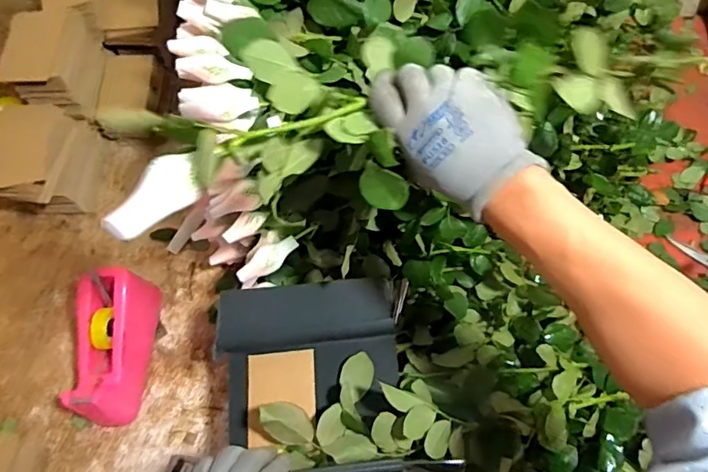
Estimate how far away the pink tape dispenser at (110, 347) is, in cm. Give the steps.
Edge pixels: (123, 268), (99, 425)
Real span ≈ 21.6 cm
Span in pixels = sqrt((123 - 99)^2 + (425 - 268)^2) = 159 px
Focal length ≈ 510 px
Depth = focal length * real span / span in pixels = 510 * 21.6 / 159 = 69.3 cm
